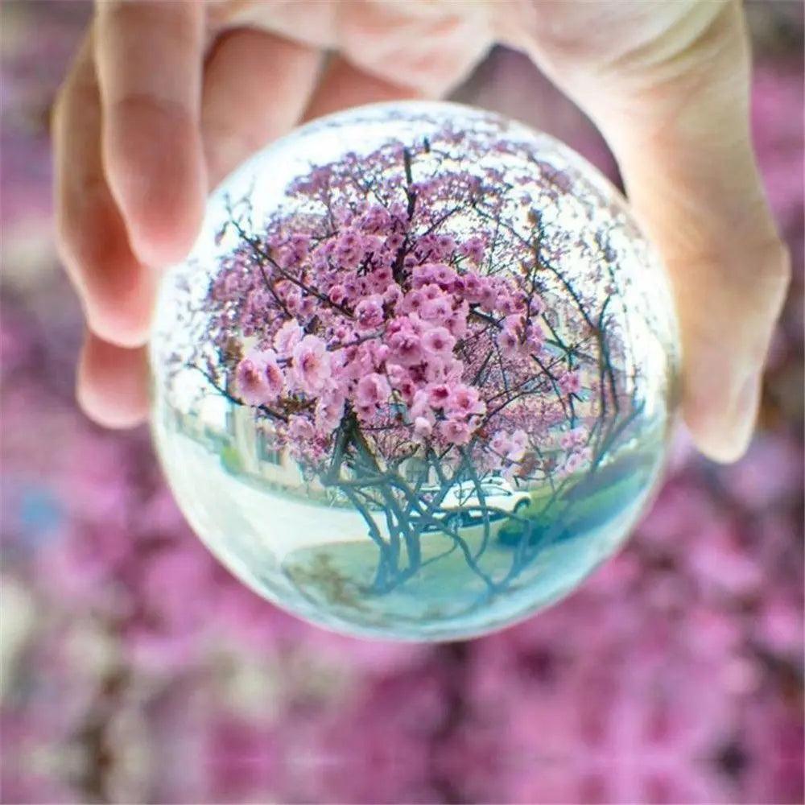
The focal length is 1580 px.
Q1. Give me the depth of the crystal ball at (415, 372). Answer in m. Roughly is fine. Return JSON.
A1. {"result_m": 0.22}

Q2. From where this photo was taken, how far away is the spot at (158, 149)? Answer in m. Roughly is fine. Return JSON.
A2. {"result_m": 0.27}

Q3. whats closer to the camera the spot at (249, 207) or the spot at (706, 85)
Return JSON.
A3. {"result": "spot at (249, 207)"}

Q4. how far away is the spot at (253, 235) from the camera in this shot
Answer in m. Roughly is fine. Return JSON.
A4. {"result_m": 0.24}

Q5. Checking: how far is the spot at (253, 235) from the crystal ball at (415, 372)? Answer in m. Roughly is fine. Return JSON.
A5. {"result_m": 0.04}

